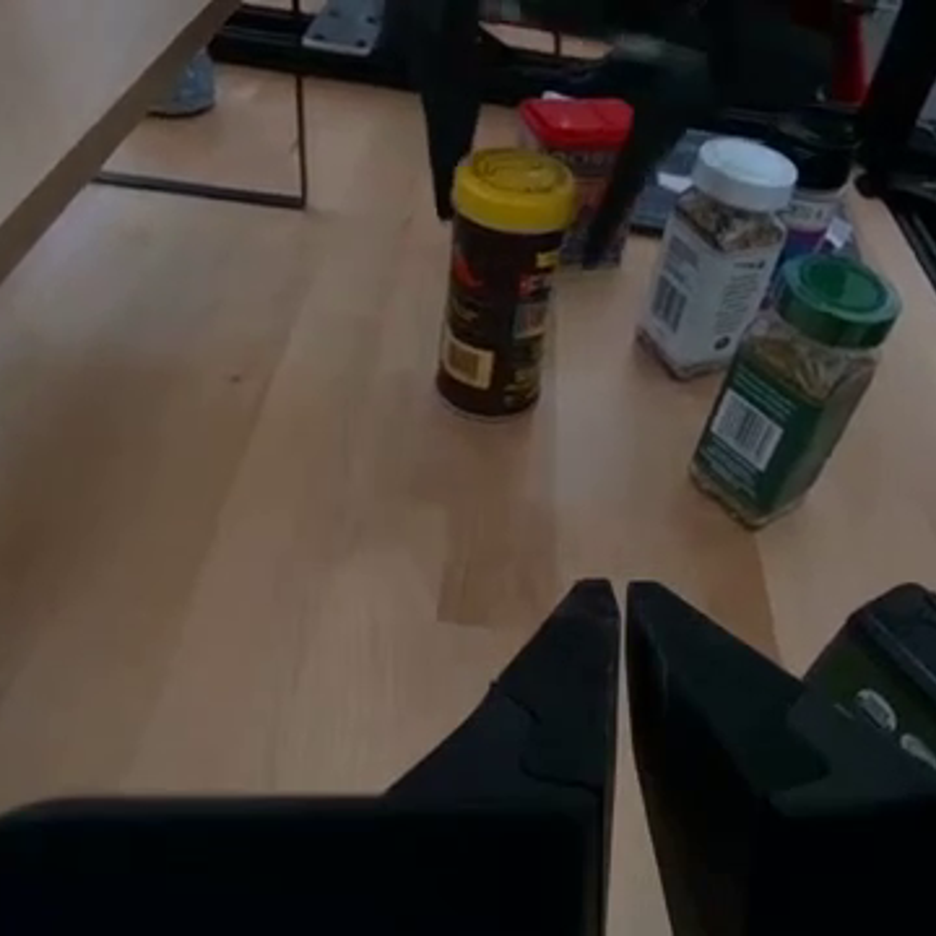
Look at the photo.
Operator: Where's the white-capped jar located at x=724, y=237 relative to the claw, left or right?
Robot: Right.
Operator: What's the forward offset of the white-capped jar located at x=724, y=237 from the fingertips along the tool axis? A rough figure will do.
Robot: 12 inches.
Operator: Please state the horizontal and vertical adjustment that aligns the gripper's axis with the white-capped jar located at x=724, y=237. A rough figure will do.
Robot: Move the gripper 3 inches to the right and 1 inch up.
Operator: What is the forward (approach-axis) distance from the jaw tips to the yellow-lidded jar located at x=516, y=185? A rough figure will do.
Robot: 9 inches.
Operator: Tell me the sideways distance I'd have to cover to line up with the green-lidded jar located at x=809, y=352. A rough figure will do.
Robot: Right: 3 inches.
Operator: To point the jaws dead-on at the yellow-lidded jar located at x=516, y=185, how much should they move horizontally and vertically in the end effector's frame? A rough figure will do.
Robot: Left: 1 inch / up: 2 inches.
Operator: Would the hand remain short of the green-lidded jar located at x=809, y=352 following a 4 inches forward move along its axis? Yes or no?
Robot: Yes.
